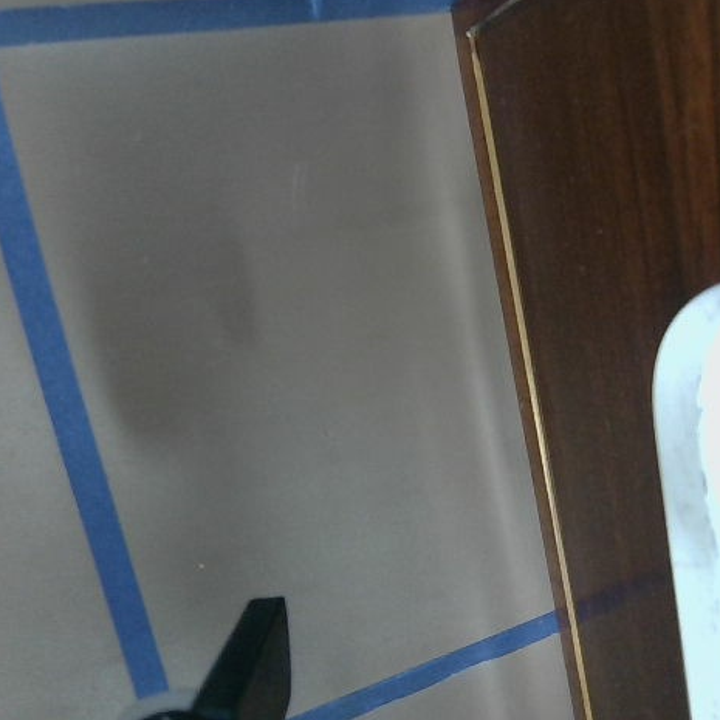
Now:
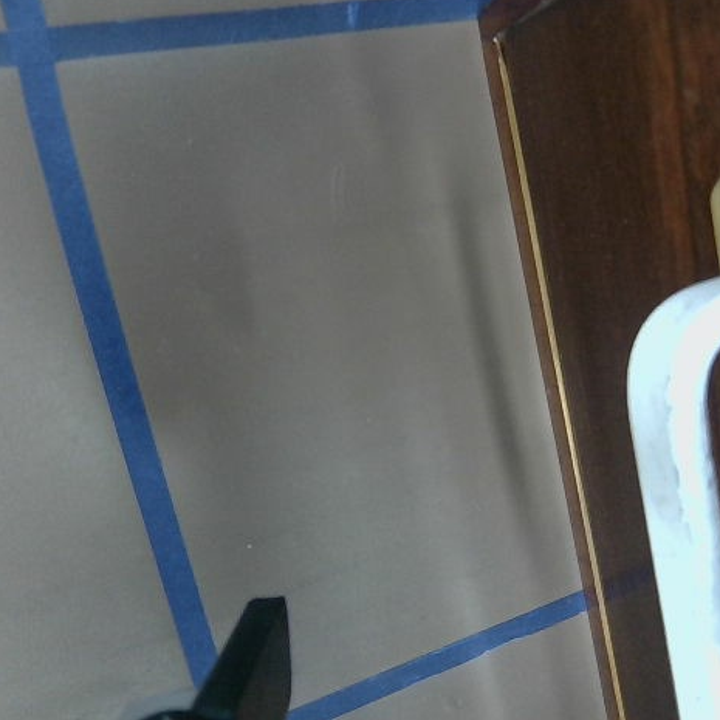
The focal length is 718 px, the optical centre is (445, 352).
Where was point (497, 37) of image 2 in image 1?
[471, 32]
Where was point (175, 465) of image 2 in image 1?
[122, 480]
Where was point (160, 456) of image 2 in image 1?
[105, 470]
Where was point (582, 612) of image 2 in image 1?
[554, 634]
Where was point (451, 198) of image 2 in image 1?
[421, 201]
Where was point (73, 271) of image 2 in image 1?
[11, 274]
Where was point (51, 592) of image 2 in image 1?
out of view
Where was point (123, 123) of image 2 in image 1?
[66, 115]
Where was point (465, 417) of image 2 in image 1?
[433, 430]
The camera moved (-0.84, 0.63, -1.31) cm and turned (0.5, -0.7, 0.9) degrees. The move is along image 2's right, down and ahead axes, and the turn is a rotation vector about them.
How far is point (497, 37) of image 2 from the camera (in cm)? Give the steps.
In image 1: (471, 32)
Lens distortion: small
Without the rotation = (471, 32) rotated by (-0.5, 0.7, -0.9) degrees = (475, 39)
Parallax in x = 475 - 497 = -22 px
Pixels from centre = 475 - 445 = 30 px
Depth = (focal length * move right - pixels from centre * move ahead) / parallax = (718 * (-0.84) - 30 * (-1.31)) / (-22) = (-603.12 - (-39.3)) / (-22) = -563.82 / (-22) = 25.6 cm
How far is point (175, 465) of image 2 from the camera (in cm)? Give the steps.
In image 1: (122, 480)
Lens distortion: small
Without the rotation = (122, 480) rotated by (-0.5, 0.7, -0.9) degrees = (134, 491)
Parallax in x = 134 - 175 = -41 px
Pixels from centre = 134 - 445 = -311 px
Depth = (focal length * move right - pixels from centre * move ahead) / parallax = (718 * (-0.84) - (-311) * (-1.31)) / (-41) = (-603.12 - 407.41) / (-41) = -1010.53 / (-41) = 24.6 cm
